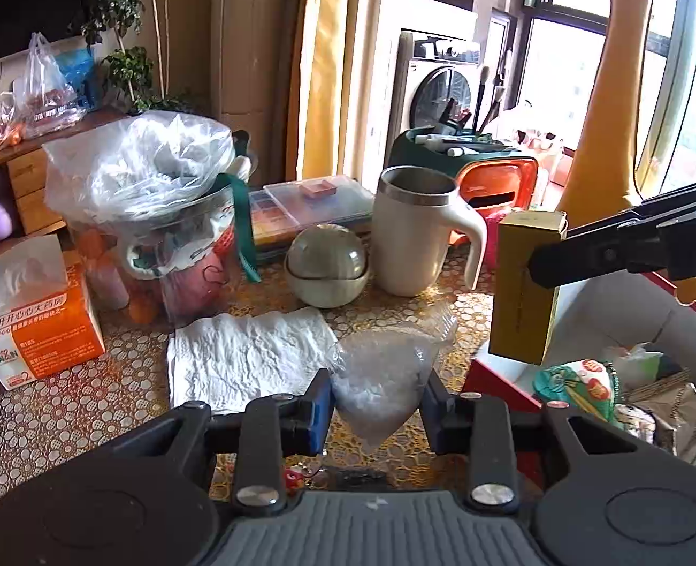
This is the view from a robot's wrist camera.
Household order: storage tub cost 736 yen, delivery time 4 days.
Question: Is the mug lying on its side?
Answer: No, the mug is standing upright.

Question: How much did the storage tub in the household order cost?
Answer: The storage tub cost 736 yen.

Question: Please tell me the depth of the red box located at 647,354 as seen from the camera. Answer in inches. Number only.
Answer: 12.4

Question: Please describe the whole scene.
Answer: A black gripper holds a crumpled clear plastic bag above a table with a patterned covering, while another dark gripper at the right holds a yellow box. On the table are a pale mug, a small bowl, a folded white cloth or paper, an orange tissue box and a clear container with a plastic bag on top. Behind it are yellow curtains, a front-loading washing machine and bright windows.

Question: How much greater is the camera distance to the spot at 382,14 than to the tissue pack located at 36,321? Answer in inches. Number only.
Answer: 41.4

